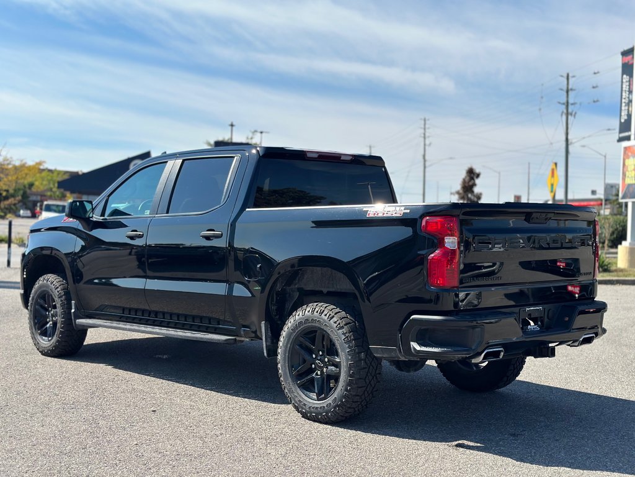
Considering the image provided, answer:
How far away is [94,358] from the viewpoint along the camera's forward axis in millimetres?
7316

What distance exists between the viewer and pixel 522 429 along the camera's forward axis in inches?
197

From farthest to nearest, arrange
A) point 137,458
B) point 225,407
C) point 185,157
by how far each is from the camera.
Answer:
point 185,157, point 225,407, point 137,458

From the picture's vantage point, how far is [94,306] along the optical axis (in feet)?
22.6

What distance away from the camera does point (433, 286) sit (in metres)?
4.46

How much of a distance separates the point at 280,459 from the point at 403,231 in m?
1.60

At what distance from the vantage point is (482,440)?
4723 millimetres

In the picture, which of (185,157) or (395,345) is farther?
(185,157)

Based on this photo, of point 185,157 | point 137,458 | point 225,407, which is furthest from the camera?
point 185,157

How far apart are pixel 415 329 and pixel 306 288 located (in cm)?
110

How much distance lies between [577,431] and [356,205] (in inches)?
86.3

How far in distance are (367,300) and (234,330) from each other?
1.38 metres

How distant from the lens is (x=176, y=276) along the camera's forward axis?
6027mm

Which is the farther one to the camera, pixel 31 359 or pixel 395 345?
pixel 31 359

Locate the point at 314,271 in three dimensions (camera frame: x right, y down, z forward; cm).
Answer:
(-2, 24, 525)

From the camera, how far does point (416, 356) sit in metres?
4.52

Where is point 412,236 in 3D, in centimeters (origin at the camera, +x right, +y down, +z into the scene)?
(60, -1, 453)

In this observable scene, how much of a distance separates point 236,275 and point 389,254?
1459 millimetres

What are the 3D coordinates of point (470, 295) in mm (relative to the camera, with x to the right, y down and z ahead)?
(969, 360, 4520)

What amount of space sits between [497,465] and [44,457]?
269cm

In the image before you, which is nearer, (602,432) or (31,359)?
(602,432)

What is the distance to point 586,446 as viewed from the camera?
15.1 feet

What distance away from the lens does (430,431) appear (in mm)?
4918
